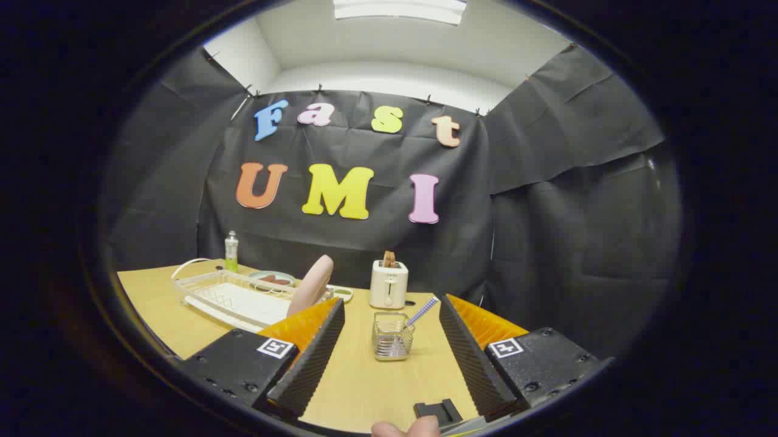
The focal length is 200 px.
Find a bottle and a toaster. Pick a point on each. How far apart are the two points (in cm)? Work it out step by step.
Bottle: pixel (231, 252), depth ≈ 58.2 cm
Toaster: pixel (388, 283), depth ≈ 61.6 cm
Gap across the image ≈ 65.8 cm
Depth gap = 61.6 - 58.2 = 3.4 cm
Total distance = sqrt(gap across the image^2 + depth gap^2) = sqrt(65.8^2 + 3.4^2) = 65.9 cm
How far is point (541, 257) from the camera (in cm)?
65.5
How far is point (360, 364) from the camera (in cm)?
27.7
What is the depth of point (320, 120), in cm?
98.8
